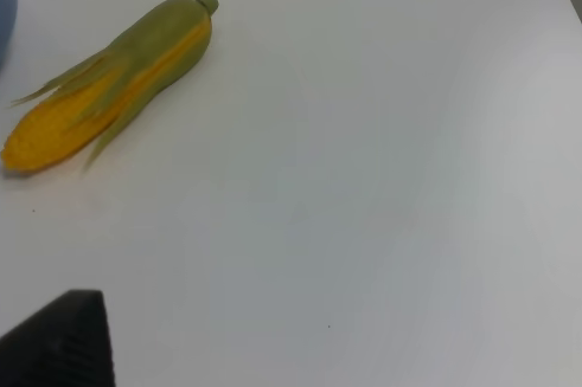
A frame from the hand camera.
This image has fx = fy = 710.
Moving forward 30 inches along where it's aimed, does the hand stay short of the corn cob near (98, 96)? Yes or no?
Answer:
No
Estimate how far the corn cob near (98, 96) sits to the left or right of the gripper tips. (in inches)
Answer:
left 7.0
